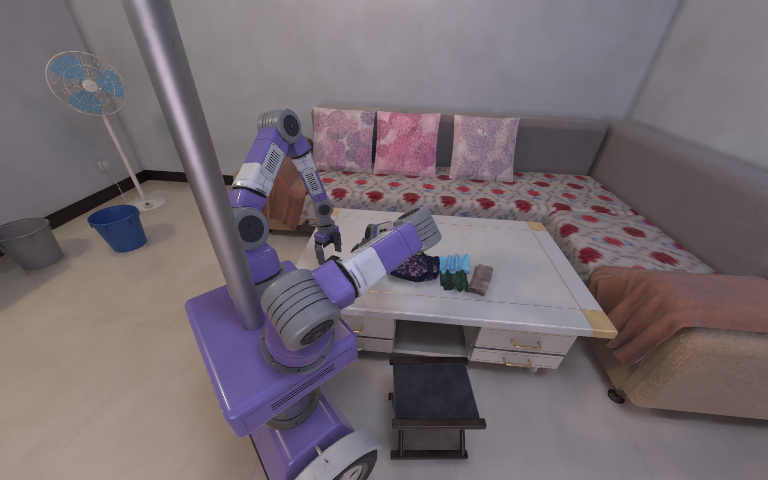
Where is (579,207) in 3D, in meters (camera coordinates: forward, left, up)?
(1.968, -1.327, 0.221)

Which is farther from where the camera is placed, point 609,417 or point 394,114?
point 394,114

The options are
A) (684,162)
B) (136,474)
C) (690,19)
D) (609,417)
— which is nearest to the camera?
(136,474)

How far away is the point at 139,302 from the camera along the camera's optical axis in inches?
67.77

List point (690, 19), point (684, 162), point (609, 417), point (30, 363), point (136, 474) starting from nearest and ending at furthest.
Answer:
1. point (136, 474)
2. point (609, 417)
3. point (30, 363)
4. point (684, 162)
5. point (690, 19)

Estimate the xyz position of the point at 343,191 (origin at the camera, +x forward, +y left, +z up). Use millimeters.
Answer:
(2056, 287, 344)

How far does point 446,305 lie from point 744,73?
2.135 meters

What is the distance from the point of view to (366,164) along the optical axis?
2314mm

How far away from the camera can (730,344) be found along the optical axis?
970mm

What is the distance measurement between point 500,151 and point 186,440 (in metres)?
2.464

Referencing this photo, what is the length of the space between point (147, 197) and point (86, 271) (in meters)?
1.067

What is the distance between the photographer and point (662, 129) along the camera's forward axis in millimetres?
2075

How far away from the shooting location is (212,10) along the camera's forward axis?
225.3cm

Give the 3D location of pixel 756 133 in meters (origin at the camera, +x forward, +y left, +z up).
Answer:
(1.514, -1.946, 0.556)

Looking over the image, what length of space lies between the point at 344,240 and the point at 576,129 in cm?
206.7

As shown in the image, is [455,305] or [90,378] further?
[90,378]

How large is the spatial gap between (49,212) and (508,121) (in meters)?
3.658

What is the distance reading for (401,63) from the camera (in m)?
2.342

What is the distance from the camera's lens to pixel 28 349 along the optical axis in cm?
144.8

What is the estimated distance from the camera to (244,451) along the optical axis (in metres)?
1.123

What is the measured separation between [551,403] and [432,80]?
2.349 m

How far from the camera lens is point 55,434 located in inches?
45.24

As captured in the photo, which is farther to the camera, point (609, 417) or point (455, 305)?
point (609, 417)
